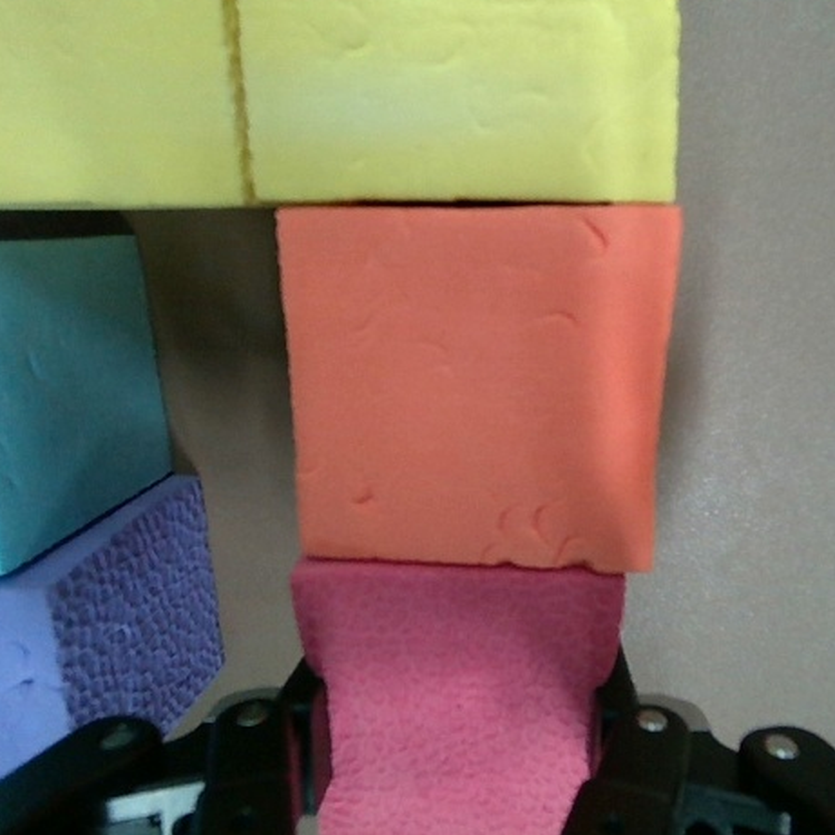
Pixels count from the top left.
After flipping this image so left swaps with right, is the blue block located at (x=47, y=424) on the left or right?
right

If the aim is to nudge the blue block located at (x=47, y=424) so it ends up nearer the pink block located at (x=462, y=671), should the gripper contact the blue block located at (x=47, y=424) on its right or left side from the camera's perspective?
left

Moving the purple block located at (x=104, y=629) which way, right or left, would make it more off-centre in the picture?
left

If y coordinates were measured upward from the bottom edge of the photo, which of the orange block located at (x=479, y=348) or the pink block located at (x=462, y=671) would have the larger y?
the orange block

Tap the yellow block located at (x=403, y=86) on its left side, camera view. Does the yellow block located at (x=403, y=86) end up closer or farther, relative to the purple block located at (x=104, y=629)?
farther

